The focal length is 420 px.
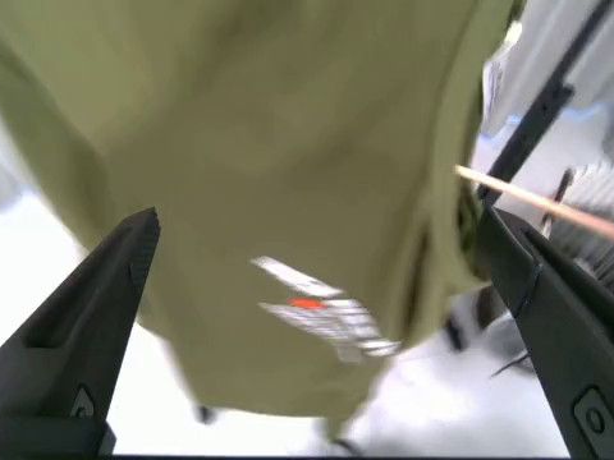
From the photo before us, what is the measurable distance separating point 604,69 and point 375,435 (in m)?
1.529

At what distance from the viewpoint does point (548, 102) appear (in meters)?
0.698

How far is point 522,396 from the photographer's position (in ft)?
3.769

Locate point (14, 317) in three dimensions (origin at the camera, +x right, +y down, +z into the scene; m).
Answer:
(-0.870, 0.261, 1.183)

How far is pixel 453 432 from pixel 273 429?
466 mm

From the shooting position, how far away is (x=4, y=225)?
1347 millimetres

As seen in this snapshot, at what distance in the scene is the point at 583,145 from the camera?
167.1cm

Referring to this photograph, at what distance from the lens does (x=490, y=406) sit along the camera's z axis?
112.9cm

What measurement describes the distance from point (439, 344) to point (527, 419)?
282 mm

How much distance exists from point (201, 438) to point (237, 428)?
9.4 centimetres

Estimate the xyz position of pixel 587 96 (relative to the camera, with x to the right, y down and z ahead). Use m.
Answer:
(1.104, -0.528, 1.694)

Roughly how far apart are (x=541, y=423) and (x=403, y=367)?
0.373 m

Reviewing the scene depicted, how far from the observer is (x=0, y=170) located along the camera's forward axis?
1.322m

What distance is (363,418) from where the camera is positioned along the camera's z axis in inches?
42.99

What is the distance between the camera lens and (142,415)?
1.066m

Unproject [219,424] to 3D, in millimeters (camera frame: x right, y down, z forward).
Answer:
(-228, 506, 1064)

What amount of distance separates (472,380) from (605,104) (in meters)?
1.347

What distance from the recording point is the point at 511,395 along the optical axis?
3.769 feet
